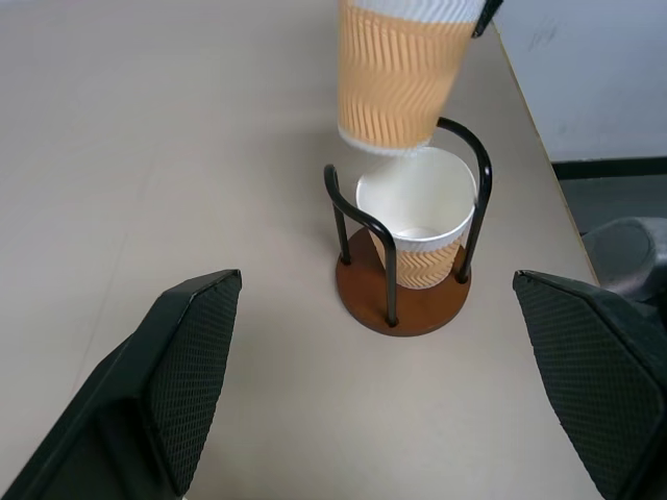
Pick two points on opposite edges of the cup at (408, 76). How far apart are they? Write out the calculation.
Physical span ≈ 5.6 cm
Edge pixels: (339, 76), (455, 77)
Span in pixels = √((455 - 339)² + (77 - 76)²) = 116 px
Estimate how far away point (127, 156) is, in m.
0.433
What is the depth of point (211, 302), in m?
0.085
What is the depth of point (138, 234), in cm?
37.4
